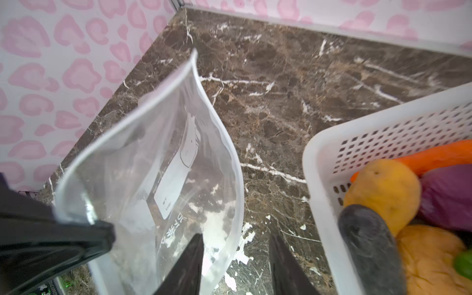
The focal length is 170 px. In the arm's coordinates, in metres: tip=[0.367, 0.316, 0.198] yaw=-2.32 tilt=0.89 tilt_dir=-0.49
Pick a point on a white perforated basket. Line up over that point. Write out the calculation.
White perforated basket: at (421, 124)
Going straight down, the gripper lands at: (268, 227)
Error right in the picture ≈ 0.183 m
Error up in the picture ≈ 0.102 m
Picture right, in the arm's axes = (cos(yaw), sin(yaw)) = (cos(-2.32), sin(-2.32)) = (-0.681, -0.732)
Picture up, in the arm's axes = (-sin(yaw), cos(yaw)) = (0.732, -0.681)
Move = error right × picture right + error up × picture up = 0.183 × (-0.681, -0.732) + 0.102 × (0.732, -0.681) = (-0.050, -0.203) m
Goal = tip + move = (0.367, 0.316) + (-0.050, -0.203) = (0.317, 0.113) m
Distance to move = √((-0.050)² + (-0.203)²) = 0.209 m
Lined up to begin with (within 0.02 m)? 0.209 ≥ 0.02, so no
